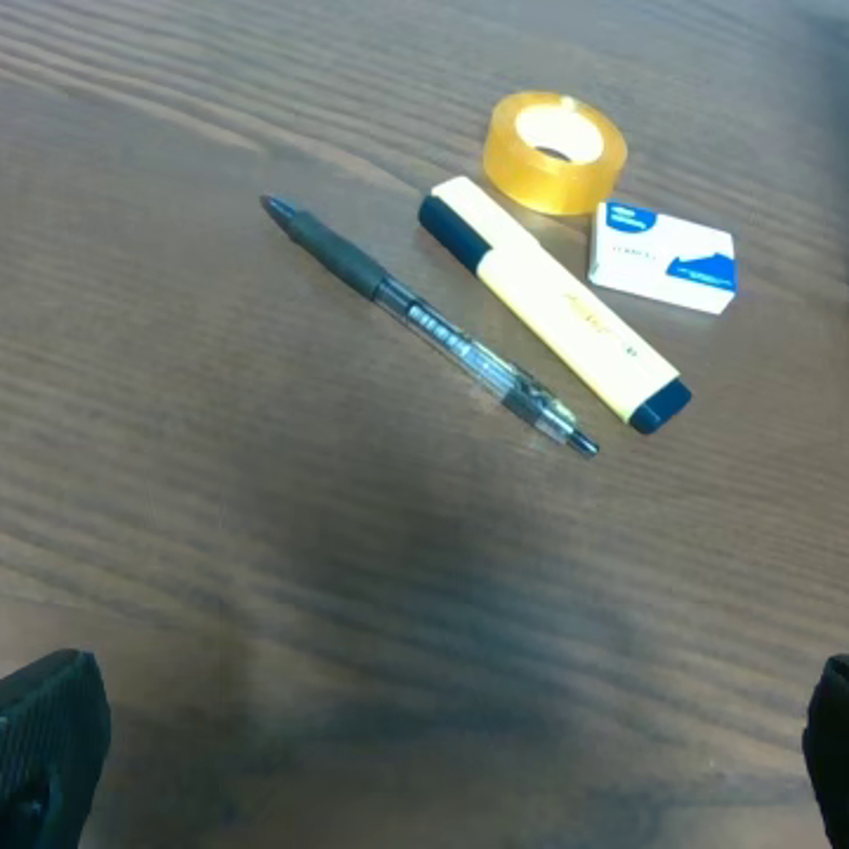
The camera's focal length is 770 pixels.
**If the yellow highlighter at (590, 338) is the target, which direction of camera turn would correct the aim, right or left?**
right

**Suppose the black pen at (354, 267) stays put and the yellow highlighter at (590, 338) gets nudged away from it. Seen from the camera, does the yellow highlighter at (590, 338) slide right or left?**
right

